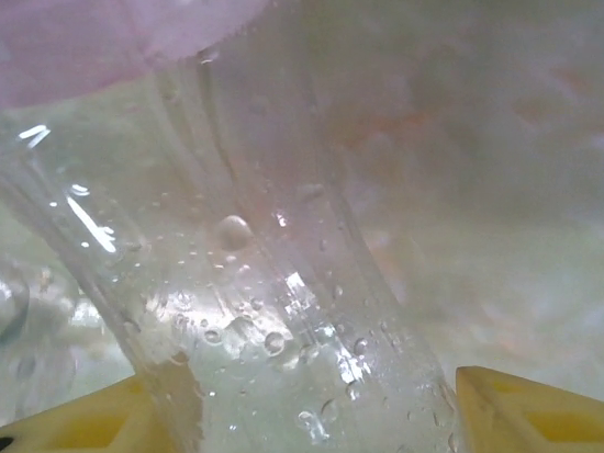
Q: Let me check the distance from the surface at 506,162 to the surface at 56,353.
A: About 15.9 centimeters
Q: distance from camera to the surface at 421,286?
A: About 13.4 centimeters
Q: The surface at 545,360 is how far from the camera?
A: About 14.0 centimeters
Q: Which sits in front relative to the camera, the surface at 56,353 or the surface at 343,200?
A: The surface at 343,200
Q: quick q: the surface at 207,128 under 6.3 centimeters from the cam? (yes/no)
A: No
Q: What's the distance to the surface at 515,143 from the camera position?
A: About 11.9 centimeters
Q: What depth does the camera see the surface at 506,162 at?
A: About 12.0 centimeters
